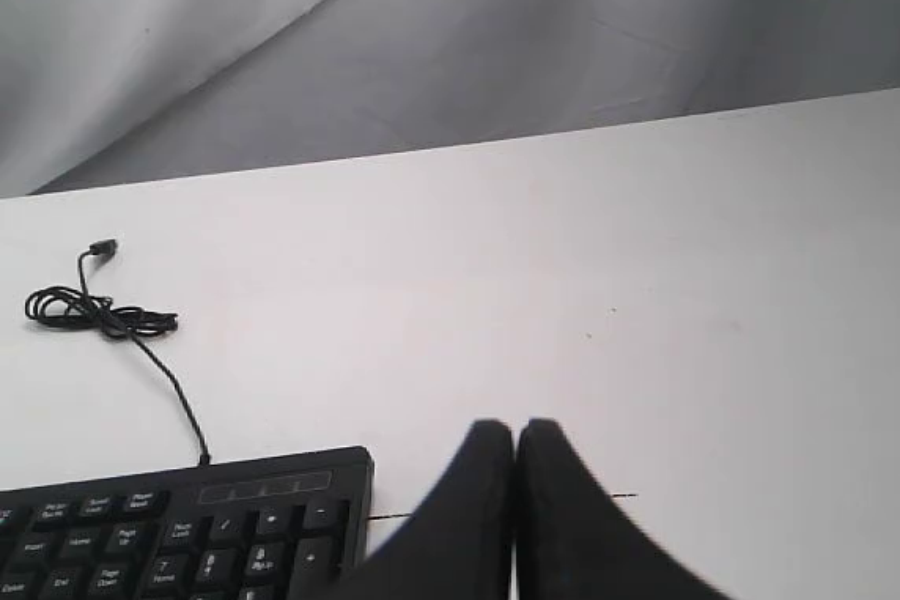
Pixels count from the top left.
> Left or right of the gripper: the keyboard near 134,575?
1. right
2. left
2. left
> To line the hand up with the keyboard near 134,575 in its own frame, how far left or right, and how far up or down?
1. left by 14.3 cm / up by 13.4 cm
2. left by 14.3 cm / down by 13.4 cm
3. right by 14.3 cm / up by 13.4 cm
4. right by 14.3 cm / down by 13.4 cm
2. left by 14.3 cm / down by 13.4 cm
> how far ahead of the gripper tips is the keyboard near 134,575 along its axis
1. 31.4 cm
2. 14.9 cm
2. 14.9 cm
